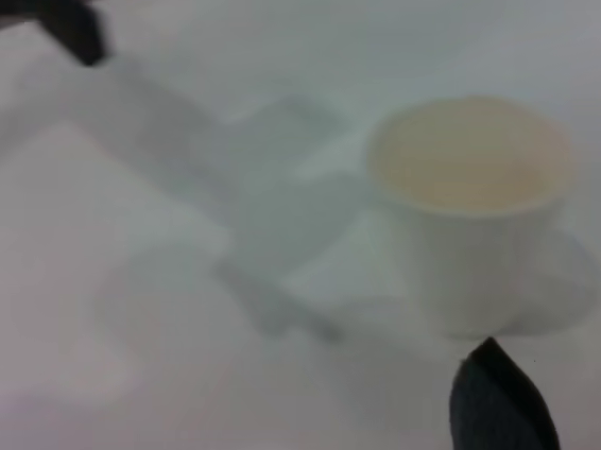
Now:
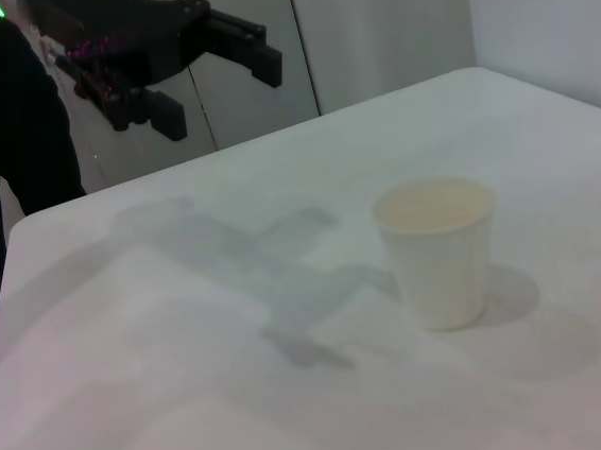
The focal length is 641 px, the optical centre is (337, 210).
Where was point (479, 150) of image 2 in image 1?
[466, 23]
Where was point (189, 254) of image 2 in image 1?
[49, 177]
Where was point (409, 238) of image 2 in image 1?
[438, 223]
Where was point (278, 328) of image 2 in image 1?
[199, 322]
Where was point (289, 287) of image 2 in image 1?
[210, 244]
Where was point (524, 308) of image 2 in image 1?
[573, 296]
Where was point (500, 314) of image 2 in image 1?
[539, 306]
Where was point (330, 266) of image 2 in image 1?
[271, 210]
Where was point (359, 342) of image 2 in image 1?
[329, 352]
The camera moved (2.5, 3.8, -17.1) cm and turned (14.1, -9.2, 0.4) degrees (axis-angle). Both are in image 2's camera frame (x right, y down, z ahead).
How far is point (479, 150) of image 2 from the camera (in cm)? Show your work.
Match in image 1: (466, 23)
Lens distortion: small
Corrected for the turn = (466, 23) rotated by (-14.1, 9.2, -0.4) degrees = (570, 180)
Disparity in x = 570 - 479 = 91 px
Pixels from centre = 570 - 337 = 233 px
Depth = (focal length × move right - pixels from centre × move ahead) / disparity = (641 × 2.5 - 233 × (-17.1)) / 91 = (1602.5 - (-3984.3)) / 91 = 5586.8 / 91 = 61.4 cm
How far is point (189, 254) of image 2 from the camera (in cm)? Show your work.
Match in image 1: (49, 177)
Lens distortion: small
Corrected for the turn = (49, 177) rotated by (-14.1, 9.2, -0.4) degrees = (162, 336)
Disparity in y = 336 - 254 = 82 px
Pixels from centre = 336 - 210 = 126 px
Depth = (focal length × move down - pixels from centre × move ahead) / disparity = (641 × 3.8 - 126 × (-17.1)) / 82 = (2435.8 - (-2154.6)) / 82 = 4590.4 / 82 = 56.0 cm
